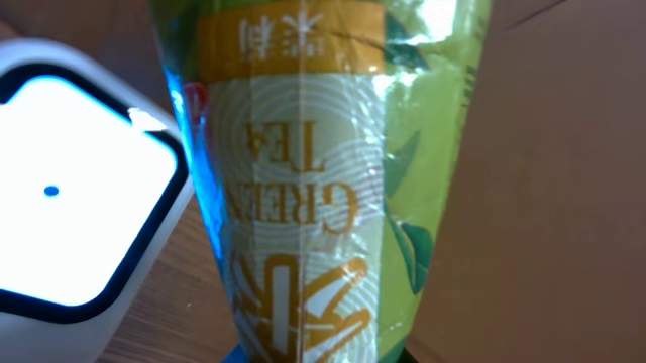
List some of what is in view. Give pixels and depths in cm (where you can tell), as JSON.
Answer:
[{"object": "green tea packet", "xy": [323, 172]}, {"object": "white barcode scanner", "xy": [70, 192], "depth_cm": 12.0}]

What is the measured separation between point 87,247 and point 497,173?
230 millimetres

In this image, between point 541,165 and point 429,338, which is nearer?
point 541,165

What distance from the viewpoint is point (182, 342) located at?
0.212 m

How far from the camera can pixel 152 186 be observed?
142mm

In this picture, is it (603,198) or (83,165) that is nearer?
(83,165)

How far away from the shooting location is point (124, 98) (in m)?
0.139

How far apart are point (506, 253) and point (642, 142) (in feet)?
0.431

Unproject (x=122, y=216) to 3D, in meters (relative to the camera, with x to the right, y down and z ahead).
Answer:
(-0.081, 0.015, 0.133)

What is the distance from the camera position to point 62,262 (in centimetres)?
11.8

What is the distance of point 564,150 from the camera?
0.194m

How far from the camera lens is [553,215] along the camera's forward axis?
0.234 m

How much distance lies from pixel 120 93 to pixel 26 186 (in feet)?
0.165

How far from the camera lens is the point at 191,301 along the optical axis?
225 millimetres

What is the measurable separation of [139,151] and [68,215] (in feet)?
0.117

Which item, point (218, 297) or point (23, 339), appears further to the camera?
point (218, 297)

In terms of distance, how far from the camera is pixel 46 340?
0.116m

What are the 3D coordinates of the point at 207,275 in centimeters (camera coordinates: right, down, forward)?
(-8.3, 7.0, 24.0)
